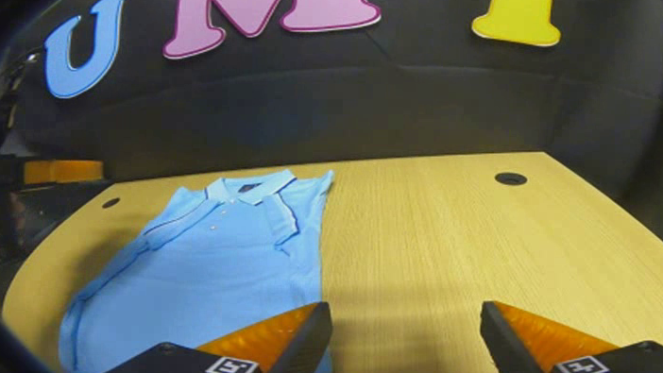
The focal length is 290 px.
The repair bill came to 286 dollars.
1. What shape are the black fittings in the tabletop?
Round
2. I need to know which is nearer the camera, the collar seen at column 252, row 187 or the surface at column 184, row 305.
Between the collar seen at column 252, row 187 and the surface at column 184, row 305, the one more in the foreground is the surface at column 184, row 305.
3. How distant is the collar seen at column 252, row 187 from the shirt seen at column 205, row 277? Roughly is fine.
distance from the shirt seen at column 205, row 277 to the collar seen at column 252, row 187 is roughly 0.26 meters
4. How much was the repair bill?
286 dollars
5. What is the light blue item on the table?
A polo shirt
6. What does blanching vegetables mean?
Briefly boiling, then chilling them
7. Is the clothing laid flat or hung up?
It is laid flat on the table.
